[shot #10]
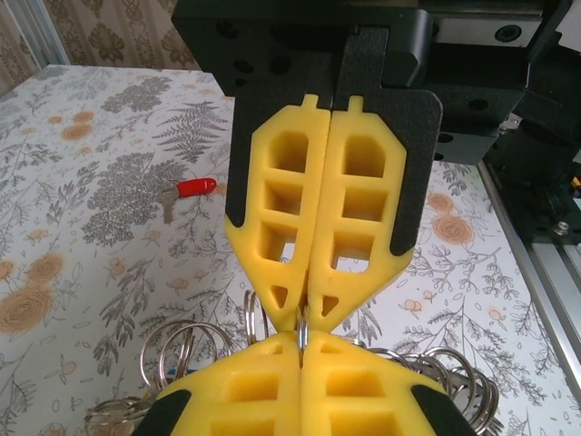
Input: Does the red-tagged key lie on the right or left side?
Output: left
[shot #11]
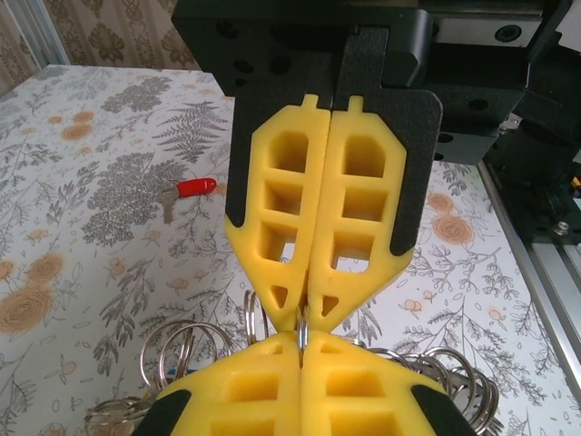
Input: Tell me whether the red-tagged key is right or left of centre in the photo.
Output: left
